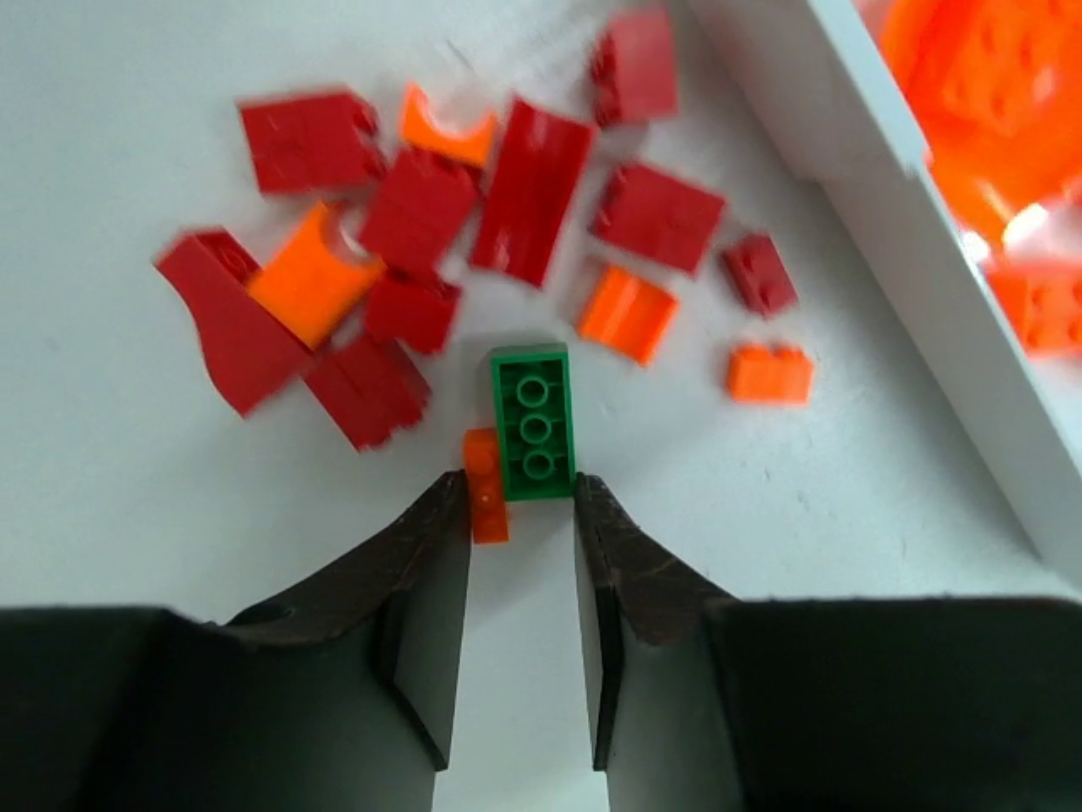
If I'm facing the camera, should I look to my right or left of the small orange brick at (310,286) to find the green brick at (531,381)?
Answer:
left
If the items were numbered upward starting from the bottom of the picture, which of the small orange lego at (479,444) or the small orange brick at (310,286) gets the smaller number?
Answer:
the small orange lego
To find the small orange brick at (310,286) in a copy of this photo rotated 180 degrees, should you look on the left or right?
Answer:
right
